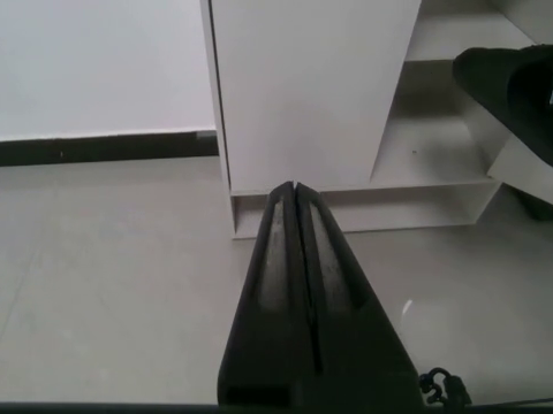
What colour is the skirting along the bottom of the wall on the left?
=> The skirting is black.
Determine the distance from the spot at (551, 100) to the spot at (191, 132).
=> Approximately 21.6 in
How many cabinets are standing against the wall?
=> One cabinet
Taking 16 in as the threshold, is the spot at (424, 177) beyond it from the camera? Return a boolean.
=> True
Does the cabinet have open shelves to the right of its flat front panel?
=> Yes, there are open shelves to the right of the panel.
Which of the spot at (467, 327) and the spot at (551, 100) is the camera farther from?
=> The spot at (467, 327)
